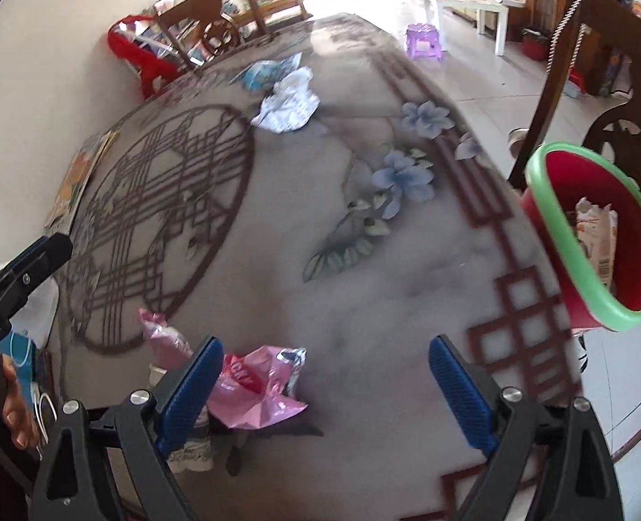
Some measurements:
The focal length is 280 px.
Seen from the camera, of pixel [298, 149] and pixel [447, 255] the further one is pixel [298, 149].
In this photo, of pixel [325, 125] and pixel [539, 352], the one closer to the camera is pixel [539, 352].
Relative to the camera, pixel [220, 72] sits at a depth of 46 centimeters.
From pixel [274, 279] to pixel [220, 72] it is 51 centimeters.
